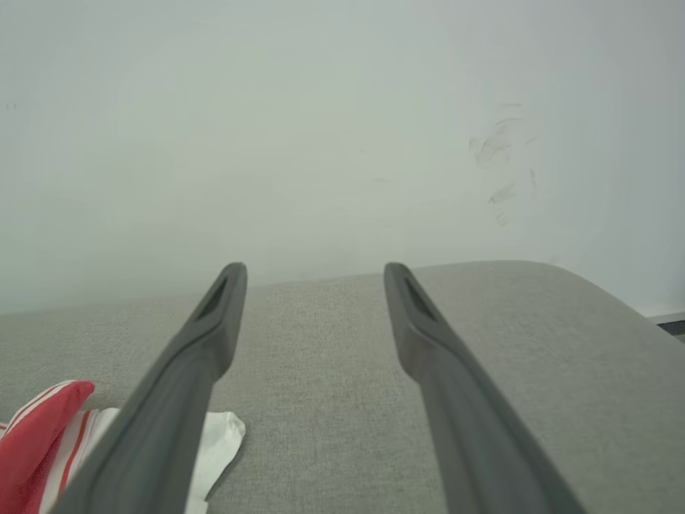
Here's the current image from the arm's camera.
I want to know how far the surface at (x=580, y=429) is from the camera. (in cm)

Estimated at 23.1 centimeters.

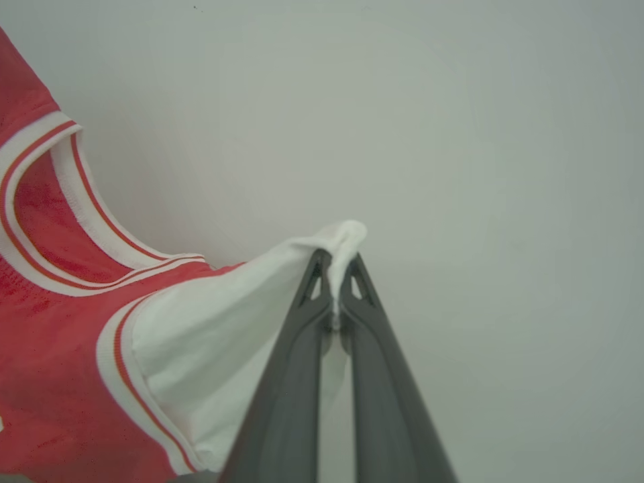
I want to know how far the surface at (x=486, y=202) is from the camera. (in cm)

Estimated at 26.5 centimeters.

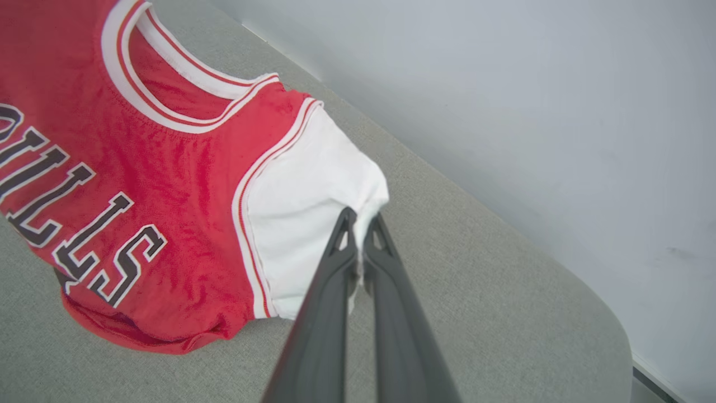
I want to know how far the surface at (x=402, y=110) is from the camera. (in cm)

Estimated at 55.2 centimeters.

